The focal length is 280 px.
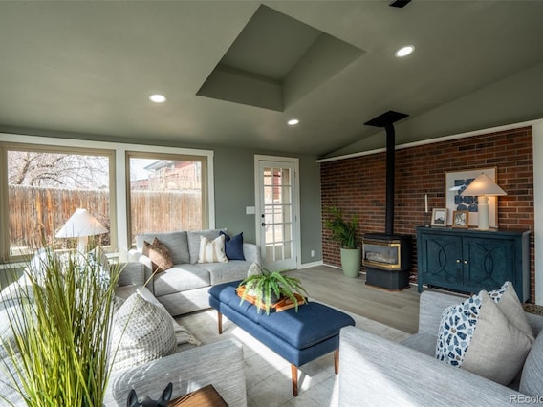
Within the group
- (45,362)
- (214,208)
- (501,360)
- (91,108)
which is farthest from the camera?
(214,208)

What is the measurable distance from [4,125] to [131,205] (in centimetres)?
156

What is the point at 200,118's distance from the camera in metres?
3.47

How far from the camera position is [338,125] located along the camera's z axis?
13.9 ft

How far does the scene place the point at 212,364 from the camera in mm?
1245

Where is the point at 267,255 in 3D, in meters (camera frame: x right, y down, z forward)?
(-0.08, 0.94, 4.99)

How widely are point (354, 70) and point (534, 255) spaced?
113 inches

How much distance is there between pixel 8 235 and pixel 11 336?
2.85 m

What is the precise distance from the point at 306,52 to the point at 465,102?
233cm

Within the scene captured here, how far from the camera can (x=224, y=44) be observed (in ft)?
7.25

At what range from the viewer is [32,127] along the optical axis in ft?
10.2

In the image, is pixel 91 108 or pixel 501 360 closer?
pixel 501 360

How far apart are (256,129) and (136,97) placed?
66.2 inches

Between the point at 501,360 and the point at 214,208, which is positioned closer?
the point at 501,360

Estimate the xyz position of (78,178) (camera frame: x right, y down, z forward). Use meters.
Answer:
(-2.41, -0.32, 3.41)

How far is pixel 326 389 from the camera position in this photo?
74.5 inches

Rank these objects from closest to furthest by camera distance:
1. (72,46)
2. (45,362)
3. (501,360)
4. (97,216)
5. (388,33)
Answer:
(45,362)
(501,360)
(72,46)
(388,33)
(97,216)

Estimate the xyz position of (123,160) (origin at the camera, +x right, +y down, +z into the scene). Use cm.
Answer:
(-198, -57, 366)

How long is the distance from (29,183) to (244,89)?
2722 mm

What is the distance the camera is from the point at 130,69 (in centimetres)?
235

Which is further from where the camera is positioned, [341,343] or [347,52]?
[347,52]

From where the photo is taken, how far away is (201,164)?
437 cm

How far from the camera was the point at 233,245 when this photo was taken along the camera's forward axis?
392cm
